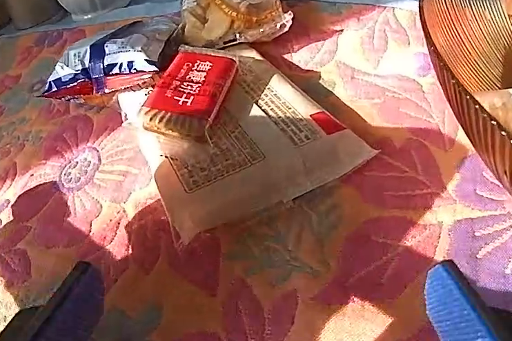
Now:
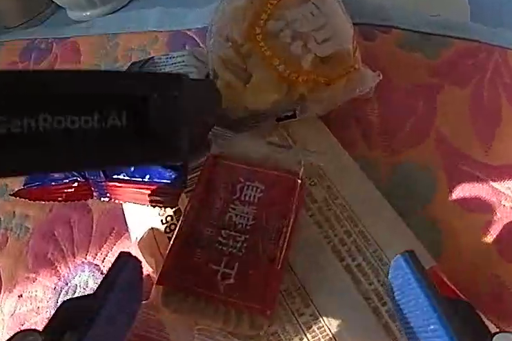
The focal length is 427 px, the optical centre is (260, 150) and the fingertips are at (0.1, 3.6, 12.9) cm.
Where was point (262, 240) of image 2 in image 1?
[209, 86]
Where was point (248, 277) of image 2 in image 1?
[198, 101]
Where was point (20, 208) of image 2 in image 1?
[36, 127]
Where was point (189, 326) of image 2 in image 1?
[158, 140]
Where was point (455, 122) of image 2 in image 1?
[351, 52]
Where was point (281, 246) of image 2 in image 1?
[221, 92]
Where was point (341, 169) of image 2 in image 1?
[266, 70]
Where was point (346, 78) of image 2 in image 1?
[270, 18]
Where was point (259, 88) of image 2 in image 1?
[213, 26]
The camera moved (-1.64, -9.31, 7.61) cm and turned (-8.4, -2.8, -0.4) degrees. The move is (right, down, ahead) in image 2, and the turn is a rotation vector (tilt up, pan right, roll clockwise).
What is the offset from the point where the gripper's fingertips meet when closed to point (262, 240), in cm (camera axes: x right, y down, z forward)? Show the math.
Match in image 1: (209, 86)
Lens distortion: small
Corrected for the turn = (209, 86) rotated by (8.4, 2.8, 0.4) degrees = (229, 20)
Disparity in y = 20 - 240 = -220 px
Pixels from centre = 20 - 150 = -130 px
Depth = (focal length × move down - pixels from centre × move ahead) / disparity = (427 × (-9.31) - (-130) × 7.61) / (-220) = (-3975.37 - (-989.3)) / (-220) = -2986.07 / (-220) = 13.6 cm
Right of the camera = (x - centre x) × depth / focal length = (262 - 260) × 13.6 / 427 = 0.1 cm
Down from the camera = (y - centre y) × depth / focal length = (240 - 150) × 13.6 / 427 = 2.9 cm
From the fingertips = (right, down, depth) - fingertips = (0.1, 2.9, 13.6) - (0.1, 3.6, 12.9) = (0.0, -0.7, 0.7) cm
If I closed now, would that point be between the fingertips? maybe
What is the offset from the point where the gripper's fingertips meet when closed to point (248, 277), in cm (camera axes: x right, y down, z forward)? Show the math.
Match in image 1: (198, 101)
Lens distortion: small
Corrected for the turn = (198, 101) rotated by (8.4, 2.8, 0.4) degrees = (218, 36)
Disparity in y = 36 - 277 = -241 px
Pixels from centre = 36 - 150 = -114 px
Depth = (focal length × move down - pixels from centre × move ahead) / disparity = (427 × (-9.31) - (-114) × 7.61) / (-241) = (-3975.37 - (-867.54)) / (-241) = -3107.83 / (-241) = 12.9 cm
Right of the camera ≈ -0.4 cm
Down from the camera ≈ 4.0 cm
From the fingertips = (right, down, depth) - fingertips = (-0.4, 4.0, 12.9) - (0.1, 3.6, 12.9) = (-0.5, 0.4, 0.0) cm
If I closed now, would that point be between the fingertips? yes
